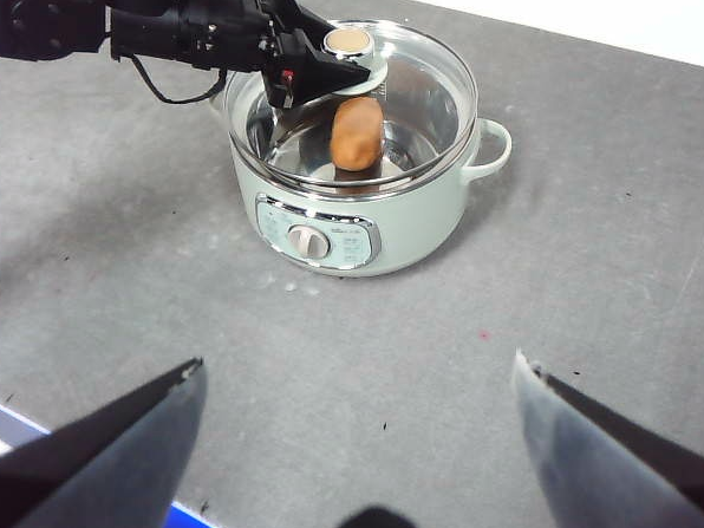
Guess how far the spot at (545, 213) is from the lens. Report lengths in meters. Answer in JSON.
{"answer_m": 0.595}

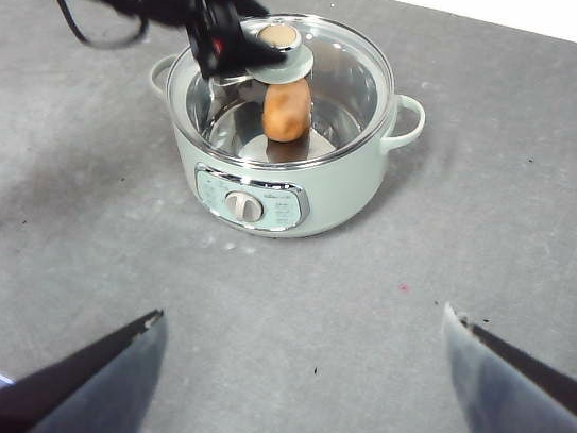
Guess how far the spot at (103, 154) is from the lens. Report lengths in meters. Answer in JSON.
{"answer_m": 0.649}

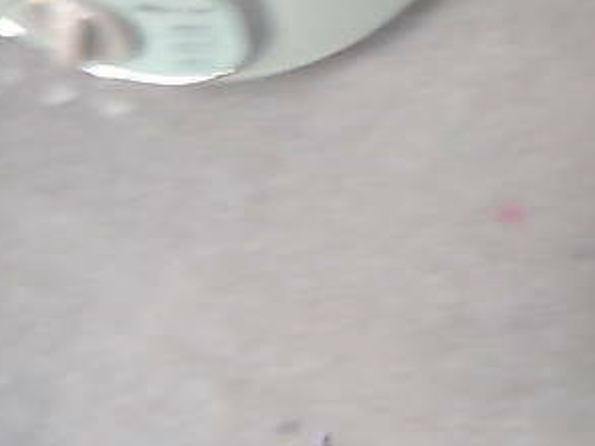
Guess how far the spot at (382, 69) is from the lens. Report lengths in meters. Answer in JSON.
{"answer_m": 0.410}

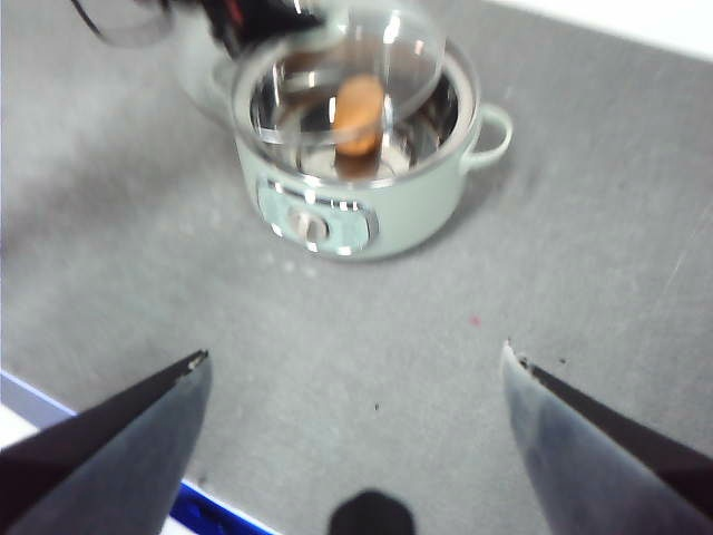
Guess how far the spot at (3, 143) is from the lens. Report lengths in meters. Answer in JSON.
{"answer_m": 0.631}

